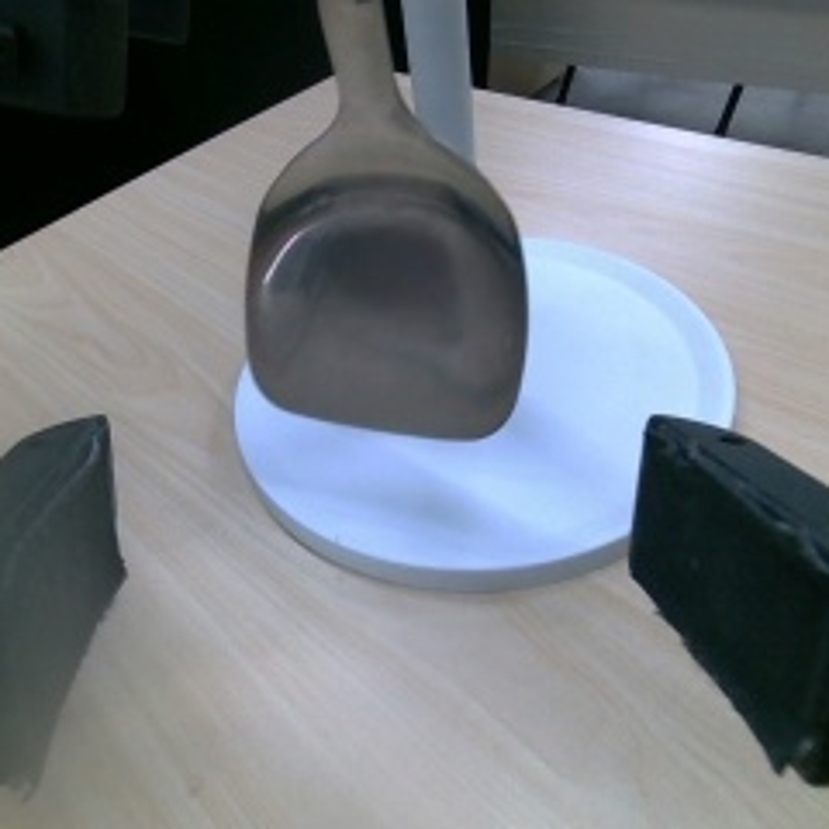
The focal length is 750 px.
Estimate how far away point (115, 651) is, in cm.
27.3
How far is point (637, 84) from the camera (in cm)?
177.4
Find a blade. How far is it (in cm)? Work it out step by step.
Location: (392, 312)
Opposite edges: (257, 219), (512, 219)
Apparent size = 512 - 257 = 255 px
Real size: about 7.5 cm
Distance from the camera = focal length * real size / apparent size = 750 * 7.5 / 255 = 22.1 cm
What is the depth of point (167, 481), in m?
0.332
